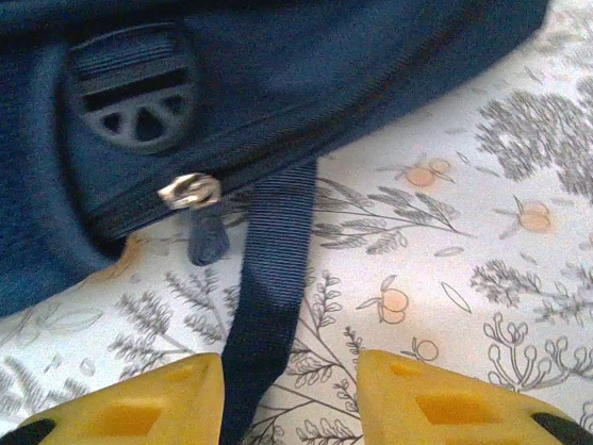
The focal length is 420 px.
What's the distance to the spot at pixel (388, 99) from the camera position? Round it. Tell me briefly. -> Depth: 5 in.
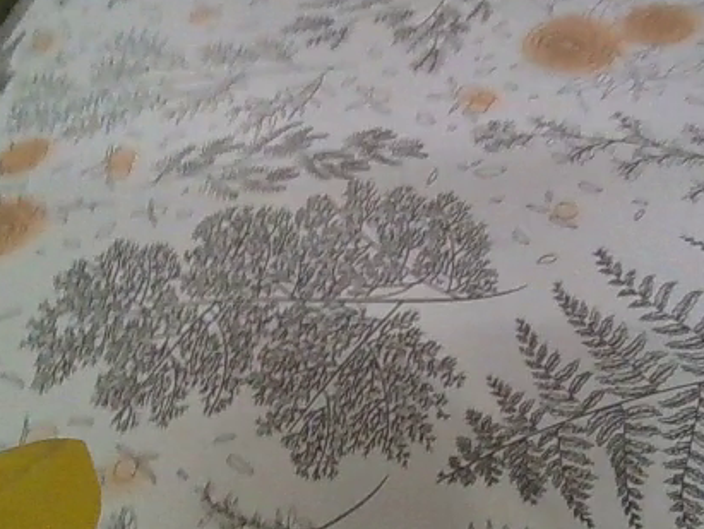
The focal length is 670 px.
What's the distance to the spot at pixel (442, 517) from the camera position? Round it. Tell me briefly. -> Depth: 7 in.
